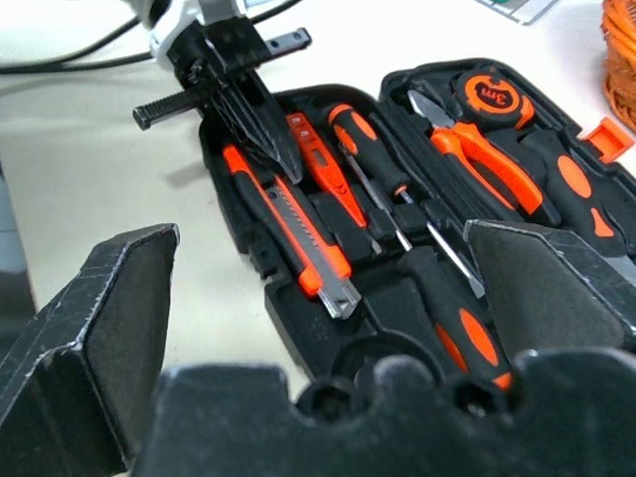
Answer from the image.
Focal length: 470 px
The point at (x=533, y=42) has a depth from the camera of 51 centimetres.
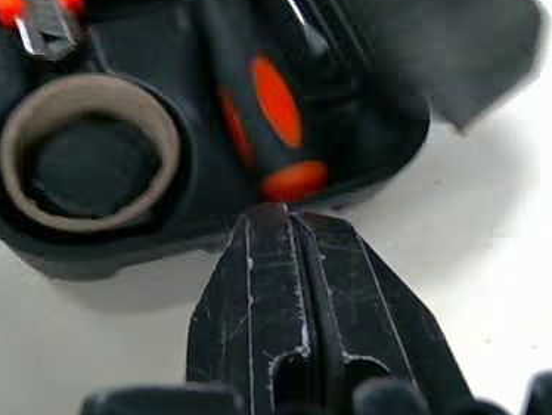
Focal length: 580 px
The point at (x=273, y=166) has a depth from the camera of 18 centimetres.
